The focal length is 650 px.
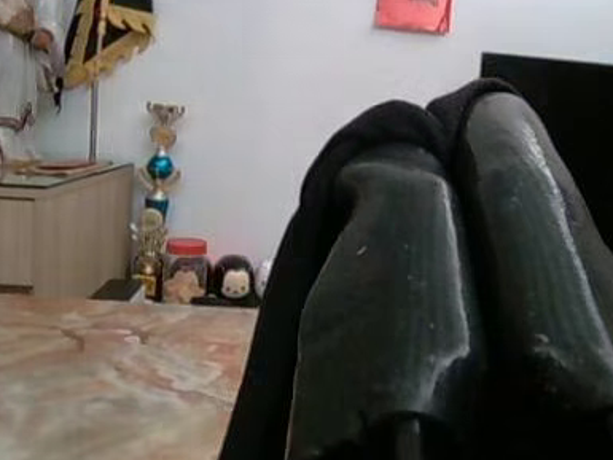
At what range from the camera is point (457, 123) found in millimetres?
89

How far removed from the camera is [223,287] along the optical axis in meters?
1.553

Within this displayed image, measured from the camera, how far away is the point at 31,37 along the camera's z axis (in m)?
1.414

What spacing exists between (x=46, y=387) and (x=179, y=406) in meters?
0.152

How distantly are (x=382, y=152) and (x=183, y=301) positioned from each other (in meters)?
1.380

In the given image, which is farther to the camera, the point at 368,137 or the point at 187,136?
the point at 187,136

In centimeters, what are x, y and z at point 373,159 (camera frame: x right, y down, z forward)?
(0.9, -0.9, 8.3)

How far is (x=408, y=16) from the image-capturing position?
5.128 feet

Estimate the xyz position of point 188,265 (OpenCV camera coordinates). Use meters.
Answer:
(-0.268, 0.076, 1.491)

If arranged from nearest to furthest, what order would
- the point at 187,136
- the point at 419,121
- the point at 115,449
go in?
the point at 419,121 → the point at 115,449 → the point at 187,136

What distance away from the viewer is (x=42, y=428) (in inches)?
24.76

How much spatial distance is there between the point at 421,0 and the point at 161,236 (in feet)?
2.838

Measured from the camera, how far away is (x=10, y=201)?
106.7 centimetres

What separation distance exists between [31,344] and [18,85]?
2.527 ft

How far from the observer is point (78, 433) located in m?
0.625

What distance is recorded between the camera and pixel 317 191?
0.285 feet

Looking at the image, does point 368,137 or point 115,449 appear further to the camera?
point 115,449

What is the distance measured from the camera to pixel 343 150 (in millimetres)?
92

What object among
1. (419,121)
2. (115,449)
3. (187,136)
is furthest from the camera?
(187,136)

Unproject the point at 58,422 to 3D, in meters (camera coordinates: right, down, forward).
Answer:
(-0.237, 0.183, 0.644)

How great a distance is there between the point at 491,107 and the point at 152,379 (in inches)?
28.42

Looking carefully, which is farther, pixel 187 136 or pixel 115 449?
pixel 187 136

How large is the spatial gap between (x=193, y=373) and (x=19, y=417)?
0.192m
